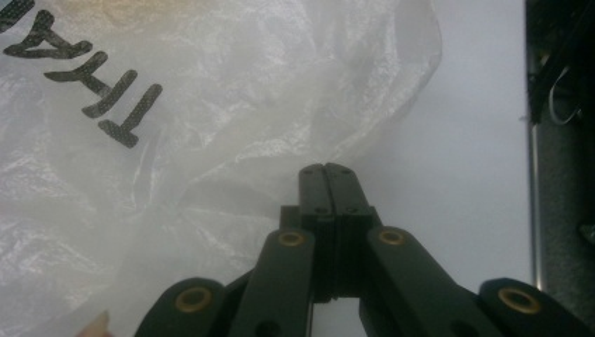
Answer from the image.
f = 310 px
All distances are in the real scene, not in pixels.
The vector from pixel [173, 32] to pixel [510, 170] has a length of 19.7 centimeters.
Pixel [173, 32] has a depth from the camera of 16.9 centimeters.
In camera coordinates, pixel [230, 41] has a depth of 16.8 centimeters.
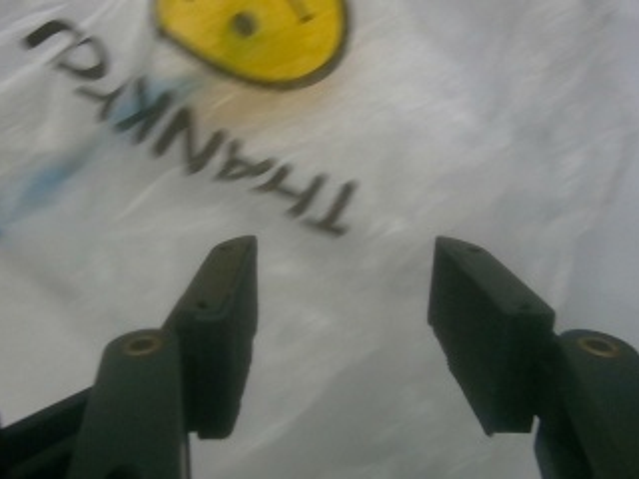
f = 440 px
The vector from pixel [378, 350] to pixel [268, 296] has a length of 5.0 centimeters.
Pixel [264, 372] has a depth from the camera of 16.8 centimeters.
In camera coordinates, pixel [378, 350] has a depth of 17.1 centimeters.
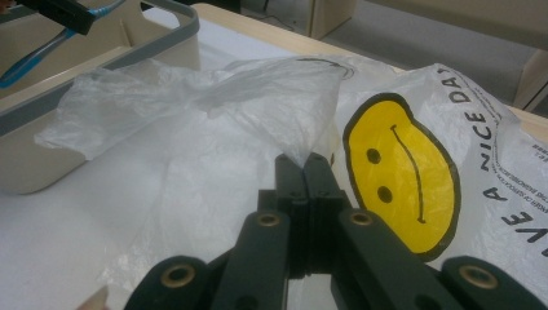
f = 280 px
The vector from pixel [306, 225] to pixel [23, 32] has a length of 45.3 centimeters.
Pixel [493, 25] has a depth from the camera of 124.4 centimeters.
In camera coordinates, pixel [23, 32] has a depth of 34.9 centimeters.
